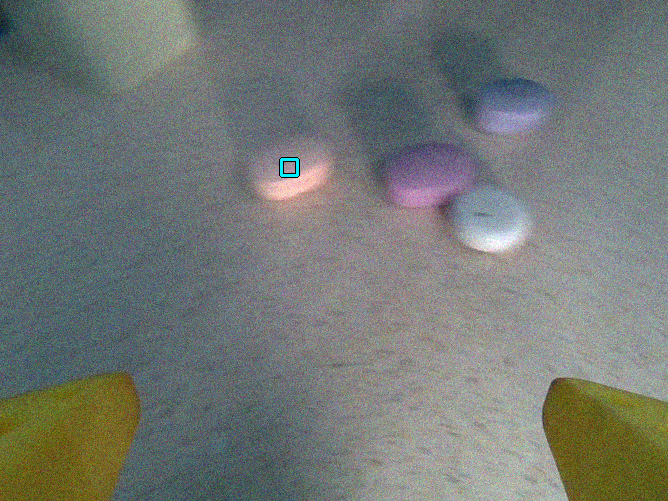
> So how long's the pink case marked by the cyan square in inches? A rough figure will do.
2
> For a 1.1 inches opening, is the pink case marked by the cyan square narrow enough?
no
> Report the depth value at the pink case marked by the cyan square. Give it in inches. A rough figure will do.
11
